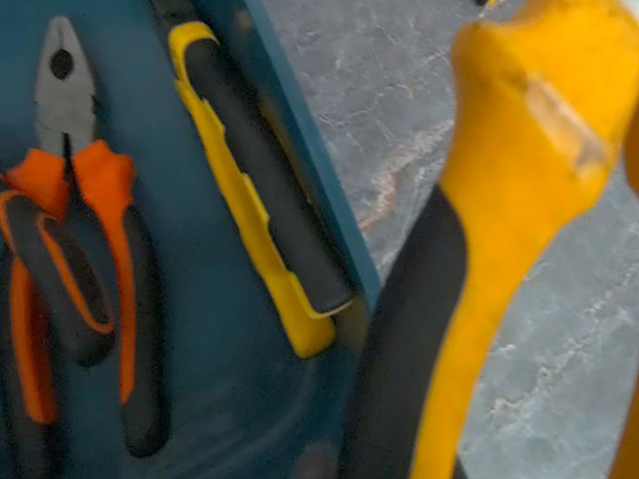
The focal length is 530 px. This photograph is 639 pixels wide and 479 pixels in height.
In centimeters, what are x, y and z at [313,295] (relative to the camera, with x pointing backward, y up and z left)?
(-16.6, -1.5, 0.1)

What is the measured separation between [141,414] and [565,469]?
16.6 cm

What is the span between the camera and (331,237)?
17.2cm

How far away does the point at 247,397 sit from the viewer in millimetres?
214

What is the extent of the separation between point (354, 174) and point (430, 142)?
0.040 metres

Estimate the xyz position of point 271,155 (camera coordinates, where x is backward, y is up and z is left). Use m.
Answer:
(-0.180, 0.027, 0.015)

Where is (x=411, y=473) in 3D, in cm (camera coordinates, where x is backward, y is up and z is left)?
(-6.6, -2.5, -1.1)

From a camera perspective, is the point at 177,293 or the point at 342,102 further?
the point at 342,102

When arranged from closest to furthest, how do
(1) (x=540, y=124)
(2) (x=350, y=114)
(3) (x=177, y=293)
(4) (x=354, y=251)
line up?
(1) (x=540, y=124), (4) (x=354, y=251), (3) (x=177, y=293), (2) (x=350, y=114)

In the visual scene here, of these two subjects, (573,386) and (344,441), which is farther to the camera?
(573,386)

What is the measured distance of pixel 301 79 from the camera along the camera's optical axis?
0.248 meters

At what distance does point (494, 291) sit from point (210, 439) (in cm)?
17.2

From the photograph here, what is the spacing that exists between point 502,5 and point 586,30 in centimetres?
24.6

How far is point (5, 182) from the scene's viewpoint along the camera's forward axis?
19.6 centimetres

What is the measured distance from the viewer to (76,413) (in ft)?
0.682

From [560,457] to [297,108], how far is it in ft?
0.560

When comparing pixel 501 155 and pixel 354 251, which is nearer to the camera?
pixel 501 155

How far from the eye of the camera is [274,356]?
8.59 inches

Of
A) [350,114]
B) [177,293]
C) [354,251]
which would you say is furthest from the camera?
[350,114]

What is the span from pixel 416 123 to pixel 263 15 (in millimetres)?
99

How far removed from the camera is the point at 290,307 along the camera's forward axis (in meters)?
0.198

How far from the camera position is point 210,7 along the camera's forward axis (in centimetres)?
21.9

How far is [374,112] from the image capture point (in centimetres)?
24.9
